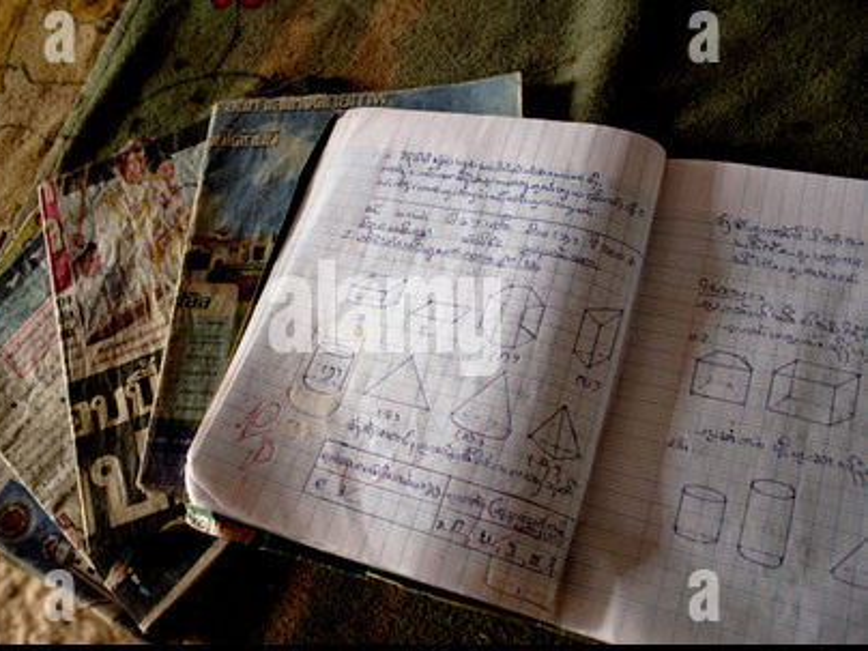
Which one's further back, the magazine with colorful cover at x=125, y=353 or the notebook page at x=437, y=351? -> the magazine with colorful cover
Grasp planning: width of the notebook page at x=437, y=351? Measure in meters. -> 0.136m
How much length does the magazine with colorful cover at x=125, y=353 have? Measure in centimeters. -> 22.8cm
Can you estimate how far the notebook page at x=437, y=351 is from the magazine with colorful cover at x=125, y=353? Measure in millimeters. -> 162mm
